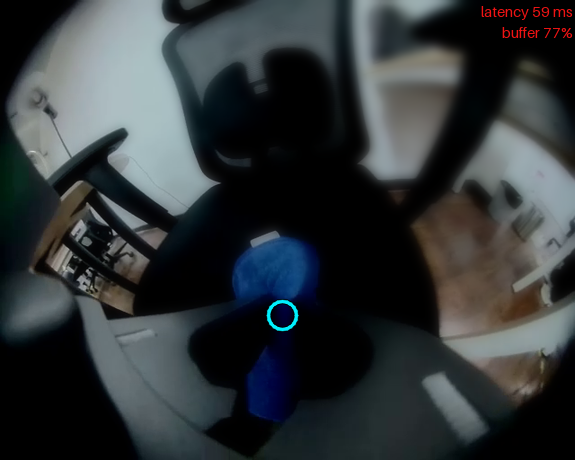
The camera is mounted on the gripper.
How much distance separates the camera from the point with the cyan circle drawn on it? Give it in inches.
Approximately 4 in
